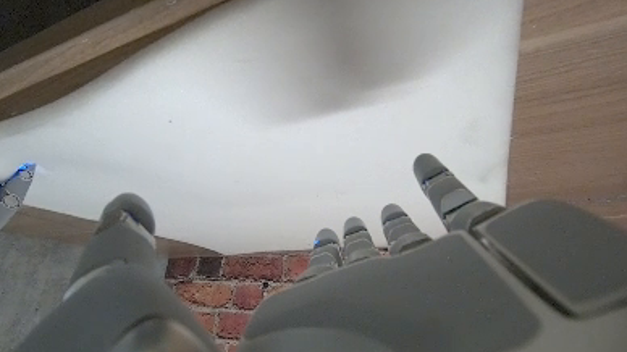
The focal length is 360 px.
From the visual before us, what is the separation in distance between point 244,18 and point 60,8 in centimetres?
104.7

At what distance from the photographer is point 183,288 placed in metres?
1.041

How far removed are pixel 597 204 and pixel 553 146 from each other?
22.1 centimetres

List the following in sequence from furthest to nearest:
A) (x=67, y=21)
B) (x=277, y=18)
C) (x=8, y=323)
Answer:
(x=8, y=323) → (x=67, y=21) → (x=277, y=18)

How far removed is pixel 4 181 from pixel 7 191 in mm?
17

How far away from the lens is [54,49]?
0.227 metres

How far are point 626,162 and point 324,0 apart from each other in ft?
1.159

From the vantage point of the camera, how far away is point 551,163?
0.364 metres

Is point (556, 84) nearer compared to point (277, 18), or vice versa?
point (277, 18)

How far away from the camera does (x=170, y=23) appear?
201mm

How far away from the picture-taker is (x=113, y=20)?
0.670ft

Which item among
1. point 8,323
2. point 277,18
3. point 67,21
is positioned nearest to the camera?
point 277,18

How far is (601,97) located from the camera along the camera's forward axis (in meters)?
0.260

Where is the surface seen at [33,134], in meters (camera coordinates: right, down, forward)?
(-0.245, -0.033, 0.304)

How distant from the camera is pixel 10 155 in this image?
1.119ft

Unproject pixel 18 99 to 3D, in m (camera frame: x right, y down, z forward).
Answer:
(-0.239, -0.057, 0.281)

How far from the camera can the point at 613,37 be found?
0.206m

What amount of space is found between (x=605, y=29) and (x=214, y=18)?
0.214 meters

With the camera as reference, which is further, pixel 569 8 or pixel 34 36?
pixel 34 36

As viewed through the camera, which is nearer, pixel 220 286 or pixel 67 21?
pixel 67 21

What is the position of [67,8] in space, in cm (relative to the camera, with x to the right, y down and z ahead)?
(-67.7, -42.2, 95.4)

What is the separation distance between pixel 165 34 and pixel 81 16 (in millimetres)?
63

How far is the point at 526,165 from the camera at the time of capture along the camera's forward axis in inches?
14.57
